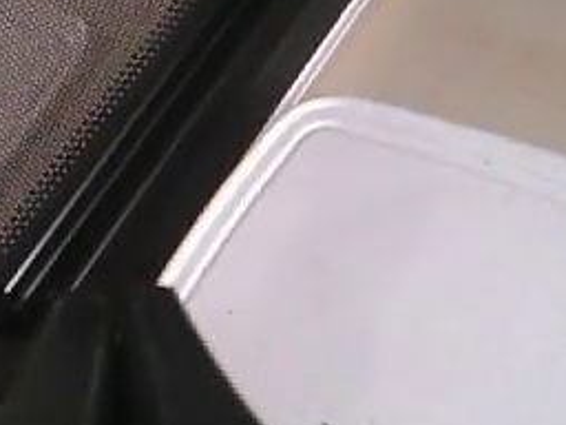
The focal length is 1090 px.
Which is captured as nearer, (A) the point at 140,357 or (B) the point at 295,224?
(A) the point at 140,357

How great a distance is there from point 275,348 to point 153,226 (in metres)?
0.071

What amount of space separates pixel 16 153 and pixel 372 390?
6.17 inches

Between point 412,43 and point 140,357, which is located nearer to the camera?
point 140,357

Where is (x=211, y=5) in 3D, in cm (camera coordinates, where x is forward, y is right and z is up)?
(46.8, -3.0, 8.9)

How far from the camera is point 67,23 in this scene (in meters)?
0.408

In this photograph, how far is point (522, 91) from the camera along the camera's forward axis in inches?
18.24

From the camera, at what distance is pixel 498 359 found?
40.4 cm

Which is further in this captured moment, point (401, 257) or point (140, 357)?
point (401, 257)

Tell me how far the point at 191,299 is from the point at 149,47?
10.8 cm

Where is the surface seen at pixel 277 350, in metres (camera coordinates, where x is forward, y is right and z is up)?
(0.439, -0.003, -0.053)

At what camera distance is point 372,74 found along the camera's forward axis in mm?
501

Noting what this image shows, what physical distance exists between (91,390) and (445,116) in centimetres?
39.3

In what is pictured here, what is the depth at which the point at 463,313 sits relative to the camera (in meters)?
0.419

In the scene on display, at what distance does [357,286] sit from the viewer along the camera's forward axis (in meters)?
0.441

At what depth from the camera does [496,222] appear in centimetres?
43.4

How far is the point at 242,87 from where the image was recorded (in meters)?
0.477

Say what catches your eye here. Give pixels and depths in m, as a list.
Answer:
- door [18,14]: 0.388 m
- container [502,355]: 0.405 m
